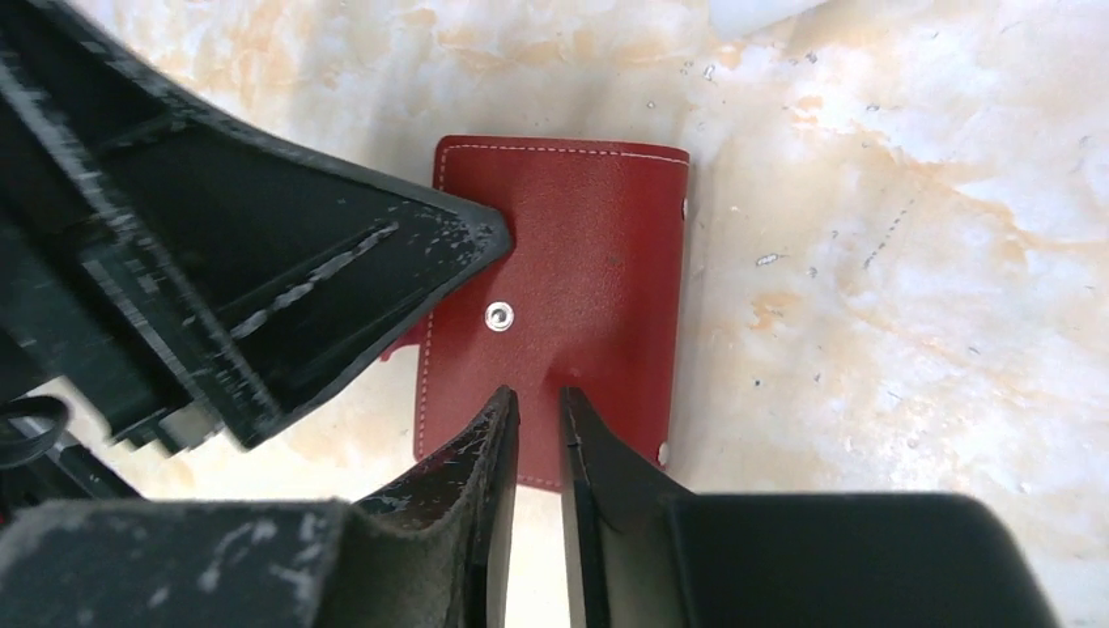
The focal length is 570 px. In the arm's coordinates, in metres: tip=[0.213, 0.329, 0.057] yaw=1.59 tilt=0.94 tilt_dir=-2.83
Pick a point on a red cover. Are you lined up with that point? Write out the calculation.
Red cover: at (587, 196)
Spot straight below the gripper: (588, 381)
Gap right in the picture ≈ 0.009 m
Gap up in the picture ≈ 0.055 m
Picture right, in the arm's axes = (cos(yaw), sin(yaw)) = (cos(1.59), sin(1.59)) = (-0.019, 1.000)
Picture up, in the arm's axes = (-sin(yaw), cos(yaw)) = (-1.000, -0.019)
Move = gap right × picture right + gap up × picture up = 0.009 × (-0.019, 1.000) + 0.055 × (-1.000, -0.019) = (-0.055, 0.008) m
Target = tip + move = (0.213, 0.329) + (-0.055, 0.008) = (0.158, 0.337) m
Distance to move = √((-0.055)² + 0.008²) = 0.056 m
Lined up (within 0.02 m)? 0.056 ≥ 0.02, so no
